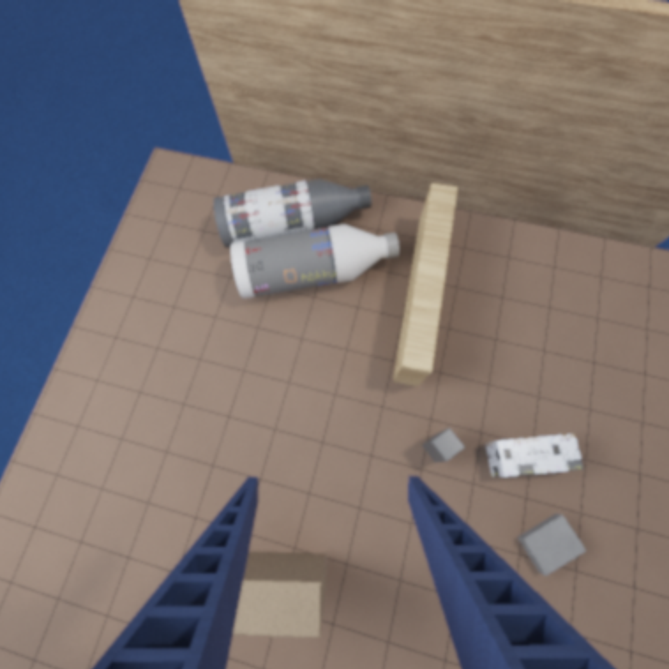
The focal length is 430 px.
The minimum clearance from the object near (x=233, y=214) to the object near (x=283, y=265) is 7mm.
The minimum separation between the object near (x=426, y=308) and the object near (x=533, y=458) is 98mm.
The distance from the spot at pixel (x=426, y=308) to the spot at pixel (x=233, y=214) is 259mm.
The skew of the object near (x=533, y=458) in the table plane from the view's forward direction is 86°.
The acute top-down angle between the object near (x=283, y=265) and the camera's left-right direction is 10°.
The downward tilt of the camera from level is 72°.
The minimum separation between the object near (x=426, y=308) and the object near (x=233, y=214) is 67mm.
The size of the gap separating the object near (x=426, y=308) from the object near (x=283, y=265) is 22mm.
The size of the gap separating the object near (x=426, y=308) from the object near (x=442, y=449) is 58mm.
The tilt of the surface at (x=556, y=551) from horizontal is 0°.
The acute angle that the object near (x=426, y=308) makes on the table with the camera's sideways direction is 78°.
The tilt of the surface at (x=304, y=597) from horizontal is 0°.
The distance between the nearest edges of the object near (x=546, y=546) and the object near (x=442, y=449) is 109mm.
